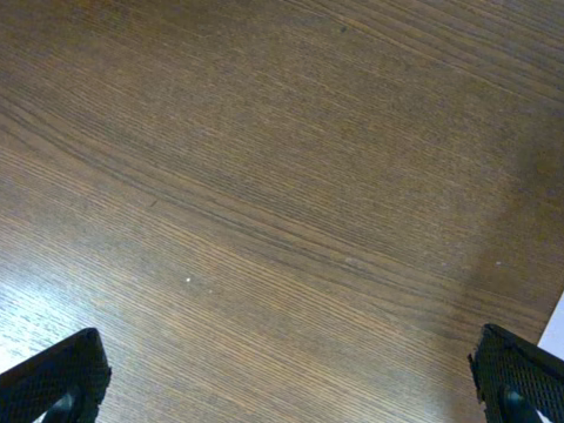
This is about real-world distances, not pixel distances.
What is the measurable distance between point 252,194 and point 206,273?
65 mm

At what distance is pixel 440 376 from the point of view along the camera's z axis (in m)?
0.253

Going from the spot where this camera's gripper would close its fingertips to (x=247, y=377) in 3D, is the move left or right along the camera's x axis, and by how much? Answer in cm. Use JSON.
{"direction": "left", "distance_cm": 2.6}

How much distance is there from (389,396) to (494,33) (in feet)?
0.855

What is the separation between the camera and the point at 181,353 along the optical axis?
10.73 inches

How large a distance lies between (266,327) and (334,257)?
2.68 inches

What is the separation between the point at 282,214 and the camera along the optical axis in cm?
26.8

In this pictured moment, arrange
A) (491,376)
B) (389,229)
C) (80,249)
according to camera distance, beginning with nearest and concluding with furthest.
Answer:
(491,376), (389,229), (80,249)

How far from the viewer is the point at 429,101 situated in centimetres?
26.1

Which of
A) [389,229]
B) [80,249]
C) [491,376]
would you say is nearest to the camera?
[491,376]

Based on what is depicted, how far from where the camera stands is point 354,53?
0.877ft

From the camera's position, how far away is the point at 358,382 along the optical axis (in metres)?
0.259

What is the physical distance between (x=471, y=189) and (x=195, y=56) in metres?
0.217

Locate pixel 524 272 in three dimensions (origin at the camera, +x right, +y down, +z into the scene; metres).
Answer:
(0.163, 0.041, 0.250)

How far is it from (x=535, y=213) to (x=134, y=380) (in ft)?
0.994

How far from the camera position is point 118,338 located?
27.8 cm

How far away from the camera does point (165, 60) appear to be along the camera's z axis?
28.1cm

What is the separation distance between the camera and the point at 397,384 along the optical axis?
256 millimetres

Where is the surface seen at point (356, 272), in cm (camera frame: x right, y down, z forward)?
(5.2, 4.2, 26.2)

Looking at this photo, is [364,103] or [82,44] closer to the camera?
[364,103]

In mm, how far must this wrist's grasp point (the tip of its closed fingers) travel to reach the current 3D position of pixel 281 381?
189

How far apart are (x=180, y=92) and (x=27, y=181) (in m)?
0.133

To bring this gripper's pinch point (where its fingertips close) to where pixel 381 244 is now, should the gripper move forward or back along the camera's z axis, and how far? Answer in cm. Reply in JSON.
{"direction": "forward", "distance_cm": 16.5}

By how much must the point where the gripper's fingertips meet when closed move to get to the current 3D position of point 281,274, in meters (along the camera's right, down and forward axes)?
(-0.002, 0.010, 0.172)

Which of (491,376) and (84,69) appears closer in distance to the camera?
(491,376)

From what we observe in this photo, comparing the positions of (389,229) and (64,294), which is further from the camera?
(64,294)

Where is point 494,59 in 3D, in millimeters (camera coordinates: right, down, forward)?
(147, -105, 257)
